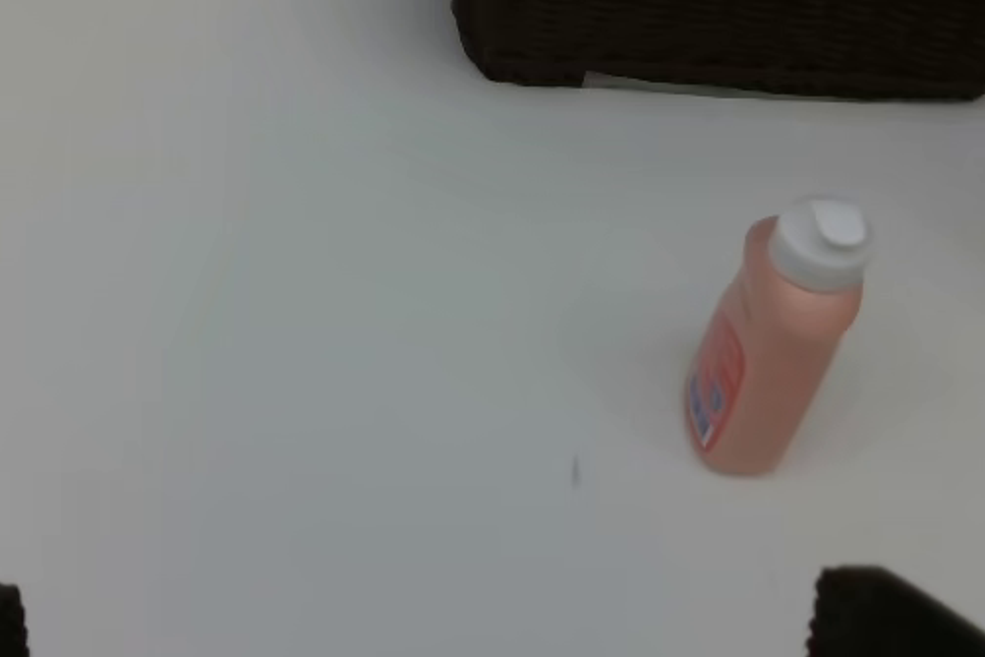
Judging from the image, how far is the pink white-capped bottle seen at (773,345) from the dark brown basket seen at (691,8) in cm? Leave out the unit.
18.5
